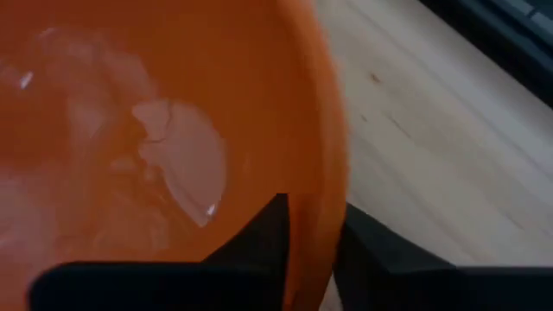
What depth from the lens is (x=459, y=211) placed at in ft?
0.571

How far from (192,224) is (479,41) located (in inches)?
8.73

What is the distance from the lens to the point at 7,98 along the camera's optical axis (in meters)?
0.153

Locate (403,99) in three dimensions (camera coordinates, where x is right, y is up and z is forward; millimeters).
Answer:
(86, 39, 190)

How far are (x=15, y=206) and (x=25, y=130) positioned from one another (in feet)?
0.141

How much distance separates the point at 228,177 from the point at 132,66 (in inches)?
3.29

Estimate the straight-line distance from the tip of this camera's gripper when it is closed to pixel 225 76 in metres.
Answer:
0.074

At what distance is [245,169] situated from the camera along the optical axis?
0.138 m

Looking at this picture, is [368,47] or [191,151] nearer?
[191,151]

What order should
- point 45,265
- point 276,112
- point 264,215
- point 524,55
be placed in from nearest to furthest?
1. point 264,215
2. point 276,112
3. point 45,265
4. point 524,55

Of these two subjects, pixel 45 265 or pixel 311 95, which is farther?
pixel 45 265

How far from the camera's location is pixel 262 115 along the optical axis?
0.415 ft

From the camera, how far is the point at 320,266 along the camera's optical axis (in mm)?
80

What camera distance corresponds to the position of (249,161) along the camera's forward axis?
13.6 centimetres

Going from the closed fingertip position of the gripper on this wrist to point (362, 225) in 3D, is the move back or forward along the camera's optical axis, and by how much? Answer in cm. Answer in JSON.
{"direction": "back", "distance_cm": 3.3}

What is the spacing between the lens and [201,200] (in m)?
0.148

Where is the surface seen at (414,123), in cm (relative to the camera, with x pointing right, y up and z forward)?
(9.2, 2.2, 18.7)

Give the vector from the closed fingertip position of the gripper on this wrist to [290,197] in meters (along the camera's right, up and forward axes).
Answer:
(-0.005, 0.003, 0.000)

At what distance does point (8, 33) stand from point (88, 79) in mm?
43

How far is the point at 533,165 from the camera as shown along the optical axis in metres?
0.175

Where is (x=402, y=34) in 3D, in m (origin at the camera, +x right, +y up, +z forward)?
(0.089, 0.088, 0.199)

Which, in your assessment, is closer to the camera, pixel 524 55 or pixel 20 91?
pixel 20 91

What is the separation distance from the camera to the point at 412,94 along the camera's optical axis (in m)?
0.190

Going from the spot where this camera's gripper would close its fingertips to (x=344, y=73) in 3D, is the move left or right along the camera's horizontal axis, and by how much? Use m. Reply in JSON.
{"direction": "right", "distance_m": 0.037}

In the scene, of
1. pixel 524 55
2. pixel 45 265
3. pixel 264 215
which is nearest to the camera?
pixel 264 215

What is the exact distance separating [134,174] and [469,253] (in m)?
0.204

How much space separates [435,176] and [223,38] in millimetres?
152
